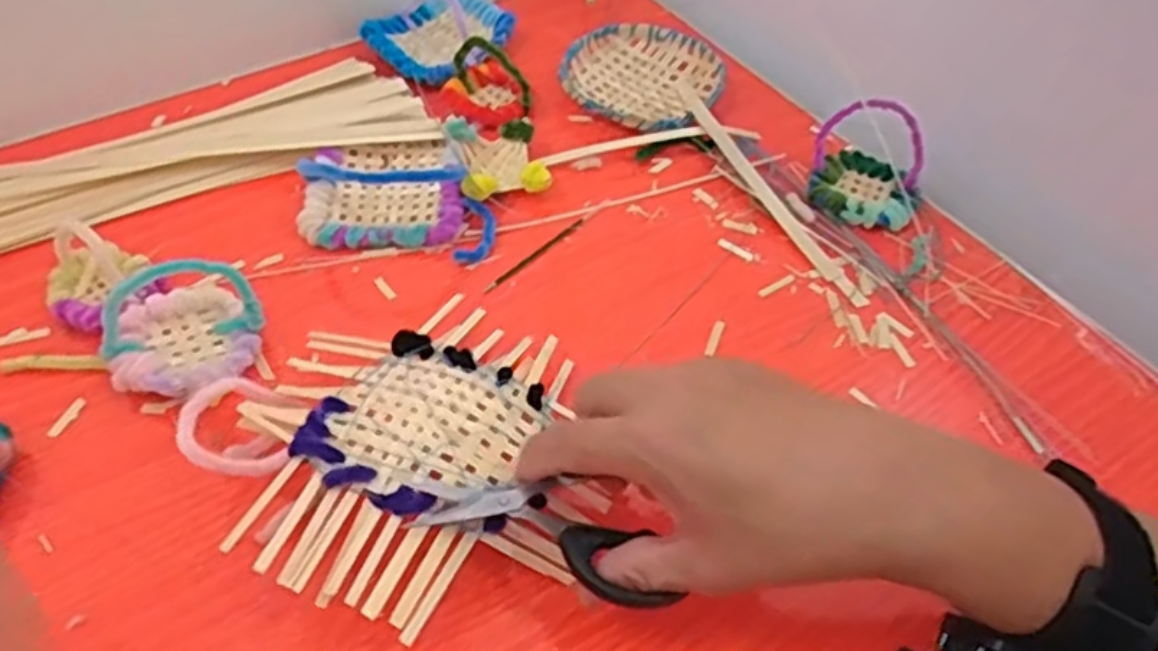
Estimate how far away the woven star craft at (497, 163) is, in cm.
53.1
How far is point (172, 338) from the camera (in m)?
0.394
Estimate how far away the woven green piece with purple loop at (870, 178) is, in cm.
52.5
